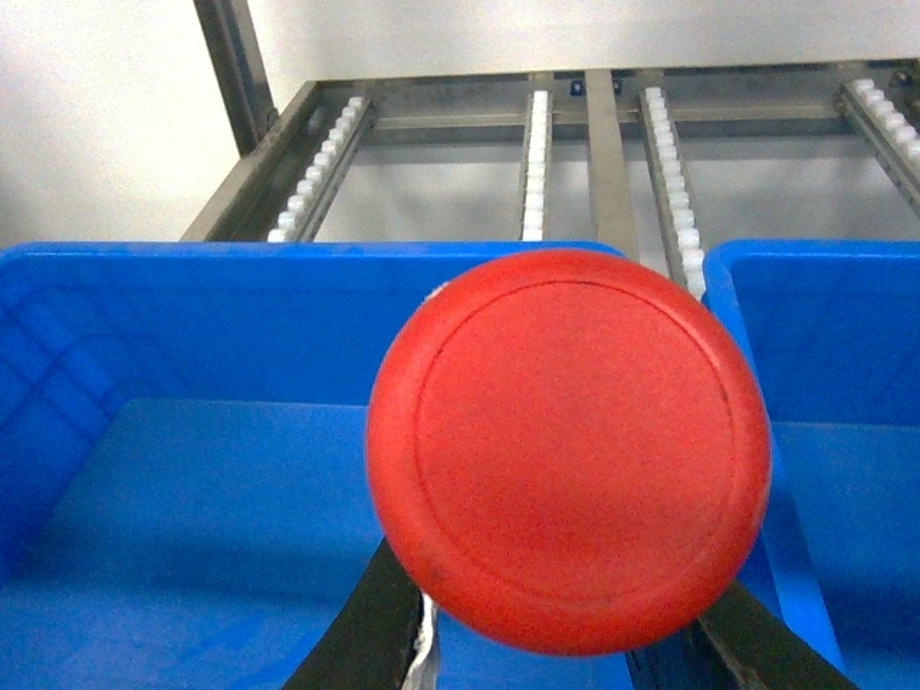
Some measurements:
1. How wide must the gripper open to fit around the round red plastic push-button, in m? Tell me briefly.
I'd put it at 0.044 metres.
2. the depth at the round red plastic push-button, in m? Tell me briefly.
Around 0.061 metres.
